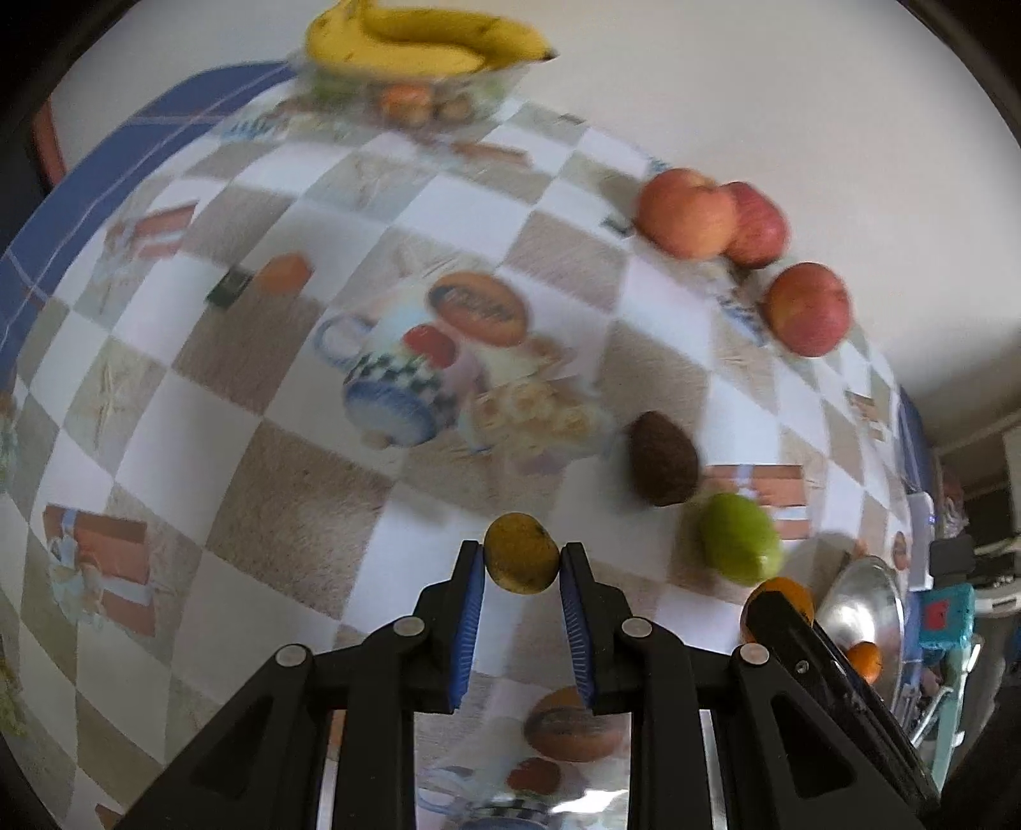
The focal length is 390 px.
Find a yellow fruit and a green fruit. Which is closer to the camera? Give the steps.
Yellow fruit: pixel (522, 557), depth ~ 11.7 cm
Green fruit: pixel (739, 534), depth ~ 15.9 cm
Compare the depths: 11.7 < 15.9
Closer to the camera: yellow fruit
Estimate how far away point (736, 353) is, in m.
0.227
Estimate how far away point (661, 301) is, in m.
0.219
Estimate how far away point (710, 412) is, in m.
0.205
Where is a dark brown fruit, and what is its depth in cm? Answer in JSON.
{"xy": [664, 456], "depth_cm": 16.1}
